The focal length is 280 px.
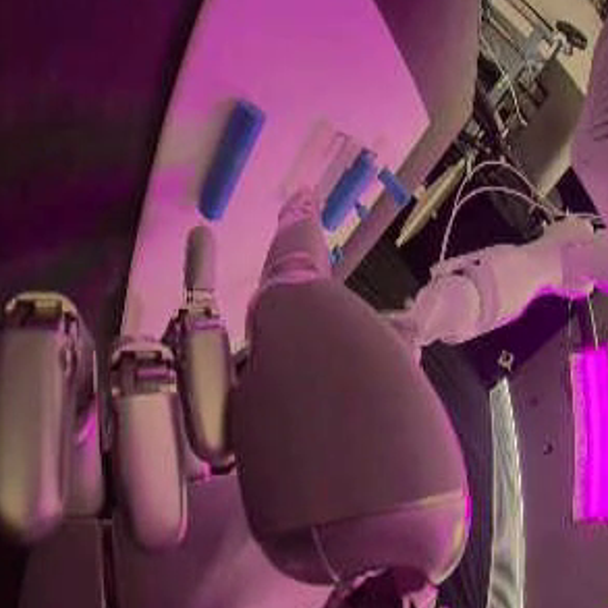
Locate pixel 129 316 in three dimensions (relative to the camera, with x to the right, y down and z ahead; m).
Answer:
(-0.109, 0.006, 0.153)

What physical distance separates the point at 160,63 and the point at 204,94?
0.88 inches

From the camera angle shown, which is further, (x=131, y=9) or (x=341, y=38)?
(x=341, y=38)

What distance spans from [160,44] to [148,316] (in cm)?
13.9

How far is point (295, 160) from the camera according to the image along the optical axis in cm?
18.2

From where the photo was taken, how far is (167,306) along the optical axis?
0.180m

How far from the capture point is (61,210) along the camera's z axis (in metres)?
0.079

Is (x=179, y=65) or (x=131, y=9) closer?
(x=131, y=9)

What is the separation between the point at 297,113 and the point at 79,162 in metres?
0.117

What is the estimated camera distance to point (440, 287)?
415 mm

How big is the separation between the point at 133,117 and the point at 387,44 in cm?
17.3

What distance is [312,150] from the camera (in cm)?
18.8

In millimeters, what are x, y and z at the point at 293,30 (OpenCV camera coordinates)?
(-1, -99, 104)

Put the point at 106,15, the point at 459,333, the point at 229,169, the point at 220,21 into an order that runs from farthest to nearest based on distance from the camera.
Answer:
the point at 459,333 → the point at 229,169 → the point at 220,21 → the point at 106,15

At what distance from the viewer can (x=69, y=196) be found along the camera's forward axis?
0.079 m

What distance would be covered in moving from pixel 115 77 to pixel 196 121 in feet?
0.129

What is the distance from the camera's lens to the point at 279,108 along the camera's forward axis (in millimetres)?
135

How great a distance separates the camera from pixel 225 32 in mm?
83

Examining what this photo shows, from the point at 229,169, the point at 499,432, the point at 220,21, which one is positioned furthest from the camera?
the point at 499,432

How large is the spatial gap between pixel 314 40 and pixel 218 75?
56mm

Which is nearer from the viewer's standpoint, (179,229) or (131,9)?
(131,9)

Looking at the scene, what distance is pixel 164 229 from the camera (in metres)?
0.130

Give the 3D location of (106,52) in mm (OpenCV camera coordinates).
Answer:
(-58, -64, 59)
